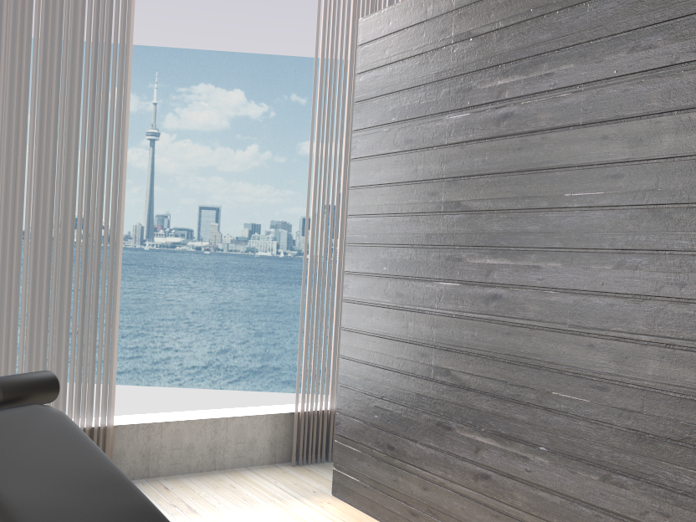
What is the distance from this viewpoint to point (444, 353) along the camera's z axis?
2749mm

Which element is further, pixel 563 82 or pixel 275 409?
pixel 275 409

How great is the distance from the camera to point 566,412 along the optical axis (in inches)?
89.5

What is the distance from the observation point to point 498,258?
255 cm

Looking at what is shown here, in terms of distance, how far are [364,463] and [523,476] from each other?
903 millimetres

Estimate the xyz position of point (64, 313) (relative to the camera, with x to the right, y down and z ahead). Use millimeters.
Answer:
(-1195, 221, 3109)

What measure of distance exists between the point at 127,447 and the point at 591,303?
7.19 feet

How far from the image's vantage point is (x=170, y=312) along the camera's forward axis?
32.1 metres

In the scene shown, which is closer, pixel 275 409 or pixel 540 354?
pixel 540 354

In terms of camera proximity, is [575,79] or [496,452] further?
[496,452]

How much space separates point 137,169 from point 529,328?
3141 centimetres

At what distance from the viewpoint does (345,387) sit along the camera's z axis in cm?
328

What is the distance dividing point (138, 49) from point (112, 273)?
31.2 m

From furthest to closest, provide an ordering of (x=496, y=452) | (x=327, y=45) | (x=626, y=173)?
(x=327, y=45) > (x=496, y=452) > (x=626, y=173)

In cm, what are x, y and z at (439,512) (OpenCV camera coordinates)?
(34, 93, 273)

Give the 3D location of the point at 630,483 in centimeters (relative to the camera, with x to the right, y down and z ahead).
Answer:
(79, 62, 208)

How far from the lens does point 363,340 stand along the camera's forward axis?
3186mm

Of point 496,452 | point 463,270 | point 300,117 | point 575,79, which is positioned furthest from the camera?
point 300,117

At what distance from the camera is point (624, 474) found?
2.10m

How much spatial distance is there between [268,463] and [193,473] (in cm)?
41

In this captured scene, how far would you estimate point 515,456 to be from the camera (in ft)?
7.99

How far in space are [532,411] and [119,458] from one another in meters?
1.93

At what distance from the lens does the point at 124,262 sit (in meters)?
32.0
